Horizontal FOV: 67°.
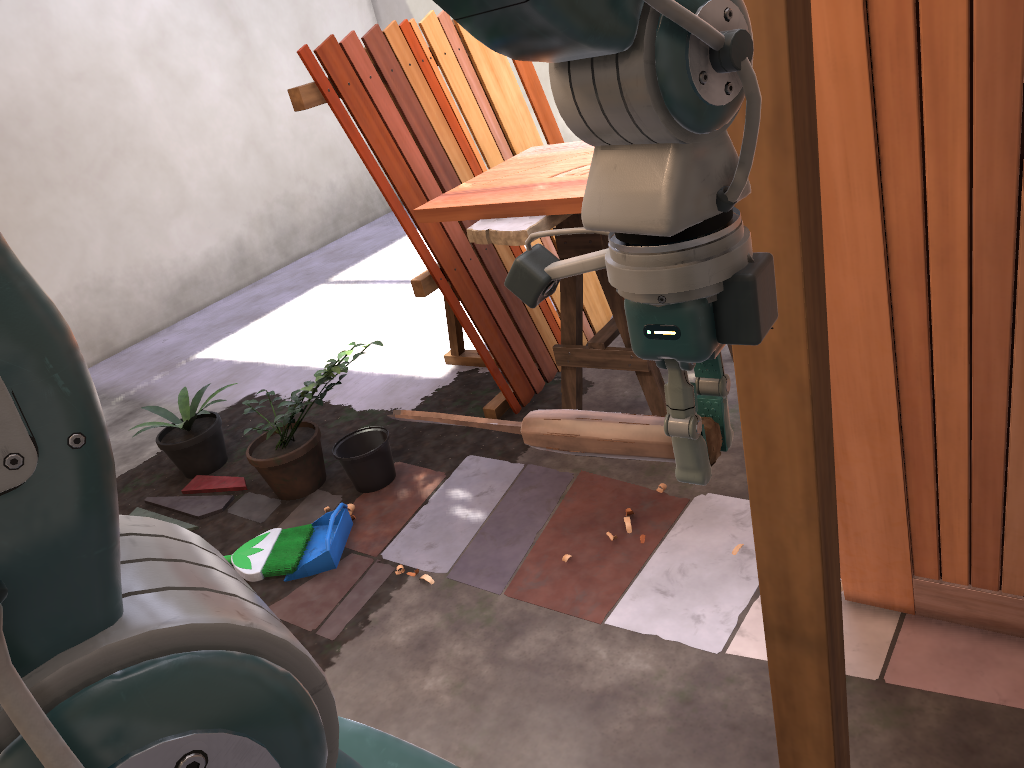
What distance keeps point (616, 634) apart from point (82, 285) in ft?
11.743

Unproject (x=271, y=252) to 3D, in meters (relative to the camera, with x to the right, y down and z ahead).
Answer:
(-1.544, -0.844, 4.936)

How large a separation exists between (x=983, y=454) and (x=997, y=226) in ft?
1.294

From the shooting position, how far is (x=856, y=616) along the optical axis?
58.36 inches

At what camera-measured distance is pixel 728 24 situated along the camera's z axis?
30.8 cm

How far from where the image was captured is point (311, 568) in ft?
6.520

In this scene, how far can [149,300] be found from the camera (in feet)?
14.079

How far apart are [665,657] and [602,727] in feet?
0.638

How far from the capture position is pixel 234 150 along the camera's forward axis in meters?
4.663

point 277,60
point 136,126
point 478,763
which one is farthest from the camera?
point 277,60

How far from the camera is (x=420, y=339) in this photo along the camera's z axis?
3314 mm

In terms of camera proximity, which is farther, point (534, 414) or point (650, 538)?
point (650, 538)

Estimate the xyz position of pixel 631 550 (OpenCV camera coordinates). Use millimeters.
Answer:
(280, 390, 1799)

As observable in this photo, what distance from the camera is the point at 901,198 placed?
86.5 centimetres

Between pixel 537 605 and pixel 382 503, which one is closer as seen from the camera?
pixel 537 605

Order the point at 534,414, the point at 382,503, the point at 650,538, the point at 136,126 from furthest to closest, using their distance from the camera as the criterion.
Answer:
1. the point at 136,126
2. the point at 382,503
3. the point at 650,538
4. the point at 534,414

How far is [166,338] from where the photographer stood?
420.1 centimetres

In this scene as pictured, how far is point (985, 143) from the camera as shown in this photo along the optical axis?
78.3cm

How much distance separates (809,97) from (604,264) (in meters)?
0.252

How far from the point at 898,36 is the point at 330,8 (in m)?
5.205

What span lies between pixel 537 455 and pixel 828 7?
5.380ft

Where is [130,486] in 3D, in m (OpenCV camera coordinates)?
(-1.340, 0.360, 2.701)

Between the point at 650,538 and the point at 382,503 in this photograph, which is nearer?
the point at 650,538
